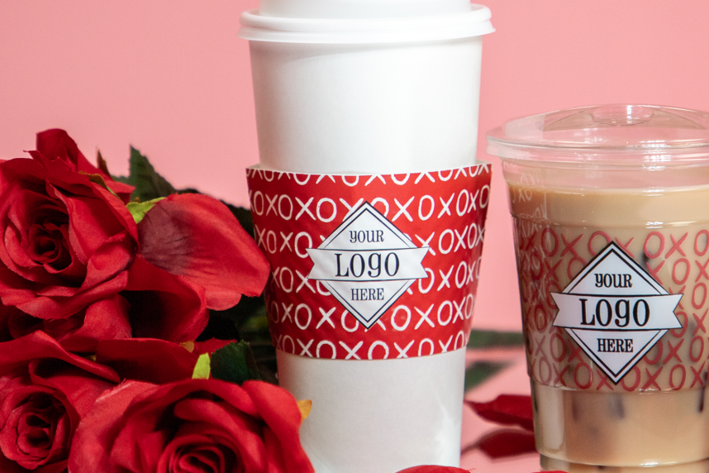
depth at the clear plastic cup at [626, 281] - 55.5 cm
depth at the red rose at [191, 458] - 50.4 cm
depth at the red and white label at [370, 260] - 56.1 cm
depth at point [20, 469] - 53.2 cm
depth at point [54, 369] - 53.5 cm
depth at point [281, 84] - 56.3 cm
